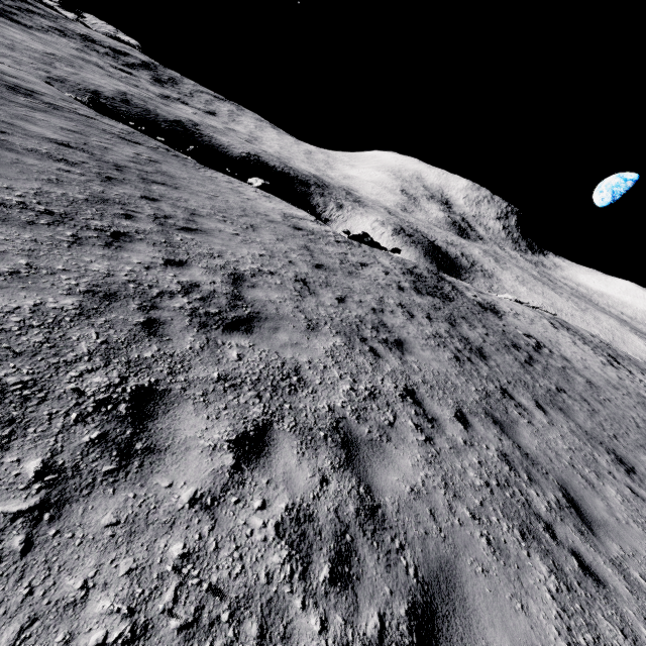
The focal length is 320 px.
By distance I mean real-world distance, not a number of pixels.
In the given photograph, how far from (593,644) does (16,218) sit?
26.5ft

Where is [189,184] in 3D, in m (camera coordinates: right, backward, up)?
(-5.11, -12.34, 5.30)

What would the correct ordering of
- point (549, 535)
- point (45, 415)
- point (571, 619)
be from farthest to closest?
point (549, 535), point (571, 619), point (45, 415)

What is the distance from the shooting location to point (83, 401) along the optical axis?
2615 mm

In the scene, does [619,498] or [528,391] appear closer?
[619,498]

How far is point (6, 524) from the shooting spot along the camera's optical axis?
1751 millimetres

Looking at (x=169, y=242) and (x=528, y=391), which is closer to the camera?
(x=169, y=242)

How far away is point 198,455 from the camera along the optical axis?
2664 millimetres

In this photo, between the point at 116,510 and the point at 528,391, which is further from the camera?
the point at 528,391

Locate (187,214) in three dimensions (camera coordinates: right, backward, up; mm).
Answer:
(-3763, -8953, 3008)

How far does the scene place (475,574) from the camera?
2.91m

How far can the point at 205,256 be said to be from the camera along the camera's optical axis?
6.80 m

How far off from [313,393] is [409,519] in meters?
1.78

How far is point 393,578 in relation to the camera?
2.50 metres

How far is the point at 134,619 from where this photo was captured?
1.66 meters

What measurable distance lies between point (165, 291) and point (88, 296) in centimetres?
109

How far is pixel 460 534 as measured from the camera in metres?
3.26

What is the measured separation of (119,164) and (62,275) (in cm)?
836

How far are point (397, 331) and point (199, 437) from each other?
644 centimetres

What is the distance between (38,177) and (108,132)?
33.1 ft

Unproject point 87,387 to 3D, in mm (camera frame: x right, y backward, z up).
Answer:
(-2007, -2750, -546)

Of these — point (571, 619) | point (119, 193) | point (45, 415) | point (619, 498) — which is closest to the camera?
point (45, 415)

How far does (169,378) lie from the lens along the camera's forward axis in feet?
10.8
